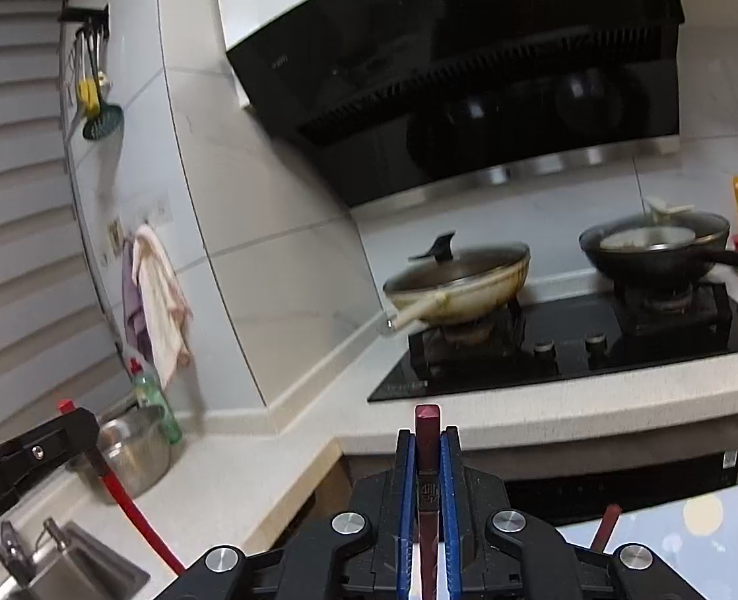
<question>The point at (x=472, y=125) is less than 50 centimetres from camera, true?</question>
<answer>No</answer>
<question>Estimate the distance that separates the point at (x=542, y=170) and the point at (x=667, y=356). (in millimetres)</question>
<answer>553 millimetres</answer>
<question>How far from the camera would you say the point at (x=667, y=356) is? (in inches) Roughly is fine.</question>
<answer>20 inches</answer>
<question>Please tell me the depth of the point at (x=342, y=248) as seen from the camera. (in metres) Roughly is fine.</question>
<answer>1.11 metres</answer>
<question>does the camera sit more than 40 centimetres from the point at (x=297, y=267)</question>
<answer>Yes</answer>
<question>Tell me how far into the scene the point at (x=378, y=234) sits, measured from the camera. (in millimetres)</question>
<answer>1182 millimetres</answer>
